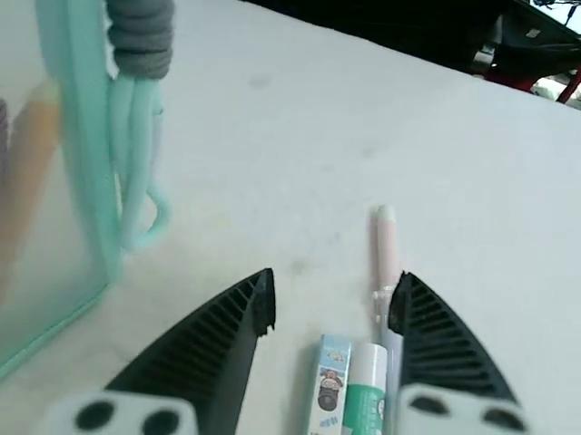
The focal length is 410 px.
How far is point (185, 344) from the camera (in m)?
0.09
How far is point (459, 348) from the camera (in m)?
0.09
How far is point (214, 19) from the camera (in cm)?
35.0
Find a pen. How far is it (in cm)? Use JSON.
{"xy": [388, 258], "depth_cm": 24.3}
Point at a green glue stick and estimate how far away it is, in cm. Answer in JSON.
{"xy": [364, 414], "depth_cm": 18.3}
